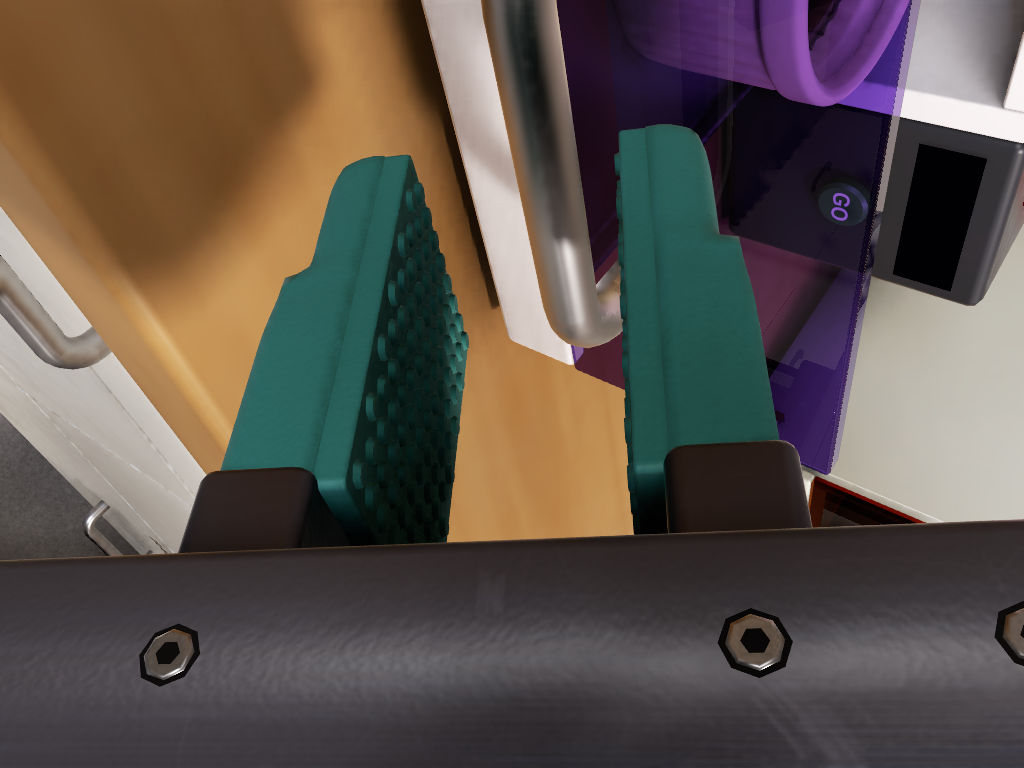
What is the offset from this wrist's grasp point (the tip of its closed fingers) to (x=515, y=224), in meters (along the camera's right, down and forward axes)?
(-0.002, -0.016, 0.072)

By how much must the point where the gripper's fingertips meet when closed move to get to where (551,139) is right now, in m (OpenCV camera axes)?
(0.003, -0.016, 0.001)

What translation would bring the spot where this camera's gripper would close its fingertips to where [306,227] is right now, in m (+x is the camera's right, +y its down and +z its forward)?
(-0.044, -0.012, 0.050)

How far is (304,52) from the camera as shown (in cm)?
16.3

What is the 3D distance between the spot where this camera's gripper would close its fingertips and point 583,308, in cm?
3.1

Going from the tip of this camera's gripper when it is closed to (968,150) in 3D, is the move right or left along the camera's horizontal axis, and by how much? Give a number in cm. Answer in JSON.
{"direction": "right", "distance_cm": 13.5}

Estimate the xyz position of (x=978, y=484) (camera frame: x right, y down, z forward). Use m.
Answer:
(0.223, 0.048, 0.430)

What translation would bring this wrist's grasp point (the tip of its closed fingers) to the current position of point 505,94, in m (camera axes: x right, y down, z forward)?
(-0.004, -0.021, -0.003)

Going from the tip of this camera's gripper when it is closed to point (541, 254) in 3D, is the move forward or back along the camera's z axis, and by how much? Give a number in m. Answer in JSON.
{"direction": "forward", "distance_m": 0.019}

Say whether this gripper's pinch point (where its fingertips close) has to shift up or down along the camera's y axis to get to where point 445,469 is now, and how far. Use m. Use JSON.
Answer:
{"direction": "down", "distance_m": 0.031}

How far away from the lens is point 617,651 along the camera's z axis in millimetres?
62

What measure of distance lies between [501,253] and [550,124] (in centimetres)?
8.5

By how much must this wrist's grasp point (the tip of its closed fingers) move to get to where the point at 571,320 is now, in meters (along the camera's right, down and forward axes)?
(0.007, 0.008, 0.030)

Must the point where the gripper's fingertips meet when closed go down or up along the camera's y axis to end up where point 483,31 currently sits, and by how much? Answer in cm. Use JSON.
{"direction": "up", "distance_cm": 4.5}

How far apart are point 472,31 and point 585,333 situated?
0.197 ft

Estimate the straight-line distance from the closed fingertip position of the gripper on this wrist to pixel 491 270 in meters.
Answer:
0.094

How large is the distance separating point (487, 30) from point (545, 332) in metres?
0.112

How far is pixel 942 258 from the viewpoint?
304mm

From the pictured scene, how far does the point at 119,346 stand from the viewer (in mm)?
177

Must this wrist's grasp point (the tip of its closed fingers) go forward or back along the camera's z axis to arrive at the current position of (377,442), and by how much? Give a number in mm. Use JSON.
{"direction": "back", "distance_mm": 37}
